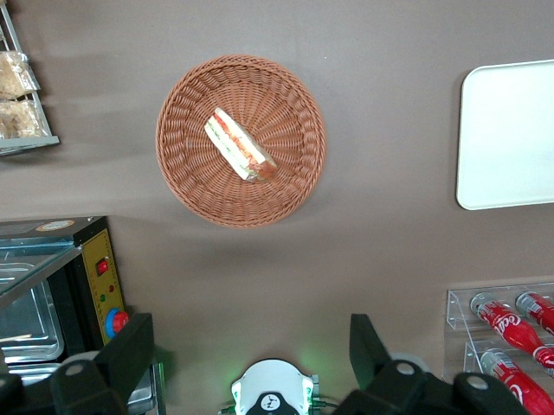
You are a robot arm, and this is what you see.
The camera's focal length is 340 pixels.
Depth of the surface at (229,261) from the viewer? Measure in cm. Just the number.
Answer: 70
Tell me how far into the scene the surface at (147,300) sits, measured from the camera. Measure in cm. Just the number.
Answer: 72
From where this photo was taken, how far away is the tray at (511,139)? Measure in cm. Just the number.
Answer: 63
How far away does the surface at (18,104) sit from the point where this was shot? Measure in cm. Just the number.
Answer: 56
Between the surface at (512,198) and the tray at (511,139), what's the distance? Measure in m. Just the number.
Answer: 0.12
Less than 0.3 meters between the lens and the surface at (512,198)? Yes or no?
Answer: no
